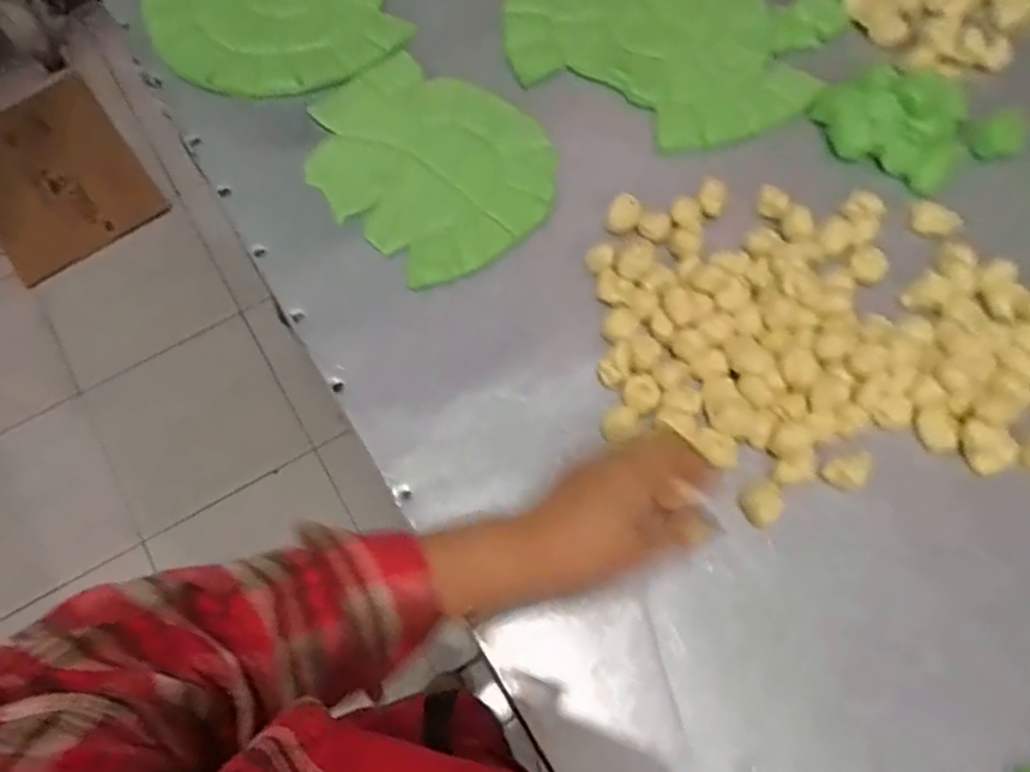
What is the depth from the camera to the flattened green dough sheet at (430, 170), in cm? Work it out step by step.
Opposite edges: (359, 75), (502, 255)
Physical size parallel to the image plane ≈ 22.2 cm
Size in pixels = sqrt((502 - 359)^2 + (255 - 75)^2) = 230 px
Focal length ≈ 700 px
Depth = focal length * physical size / size in pixels = 700 * 22.2 / 230 = 67.6 cm
